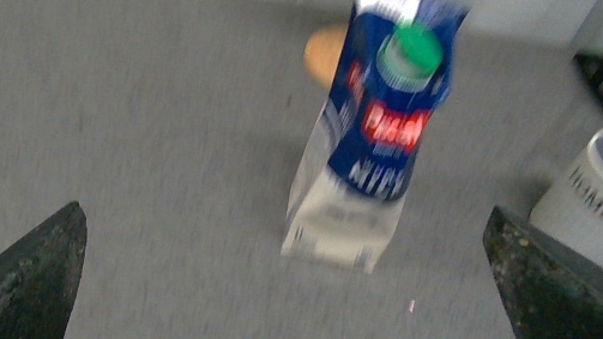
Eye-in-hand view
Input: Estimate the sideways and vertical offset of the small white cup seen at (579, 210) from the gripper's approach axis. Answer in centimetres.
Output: right 25.8 cm, down 16.6 cm
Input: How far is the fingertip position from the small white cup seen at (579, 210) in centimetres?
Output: 37.2 cm
